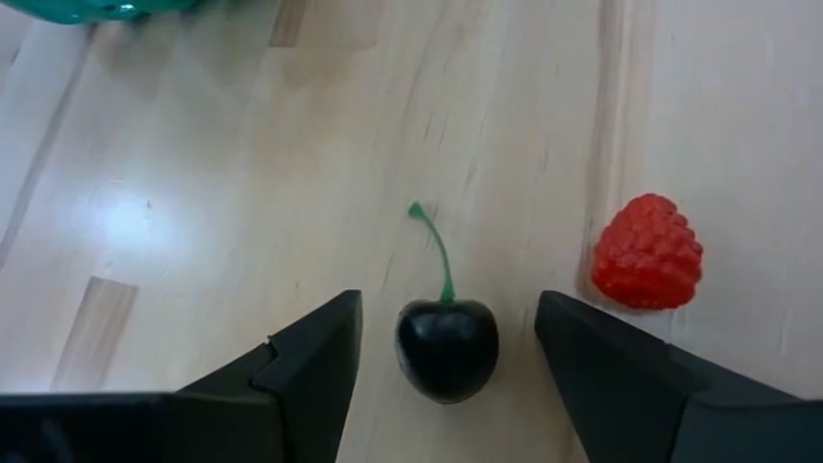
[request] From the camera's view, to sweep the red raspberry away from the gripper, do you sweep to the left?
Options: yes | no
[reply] no
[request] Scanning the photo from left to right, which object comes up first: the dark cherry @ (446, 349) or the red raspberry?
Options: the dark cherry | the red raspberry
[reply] the dark cherry
